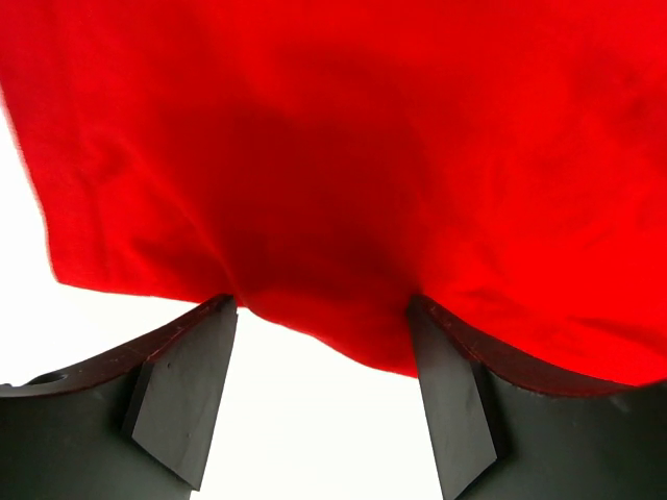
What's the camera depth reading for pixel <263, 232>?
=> 0.135 m
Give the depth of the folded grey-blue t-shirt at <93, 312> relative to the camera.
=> I can't answer that: there isn't a folded grey-blue t-shirt in the photo.
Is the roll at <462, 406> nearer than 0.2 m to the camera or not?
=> I'd need a view that shows the roll, and this one doesn't.
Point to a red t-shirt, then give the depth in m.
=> <344, 156>, 0.121 m
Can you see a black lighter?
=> no
